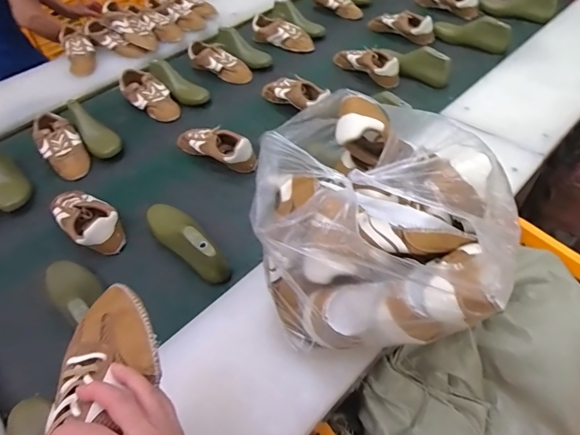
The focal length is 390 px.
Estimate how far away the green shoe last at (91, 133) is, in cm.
99.6
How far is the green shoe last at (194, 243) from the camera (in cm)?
75.4
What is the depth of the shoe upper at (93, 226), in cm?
80.9
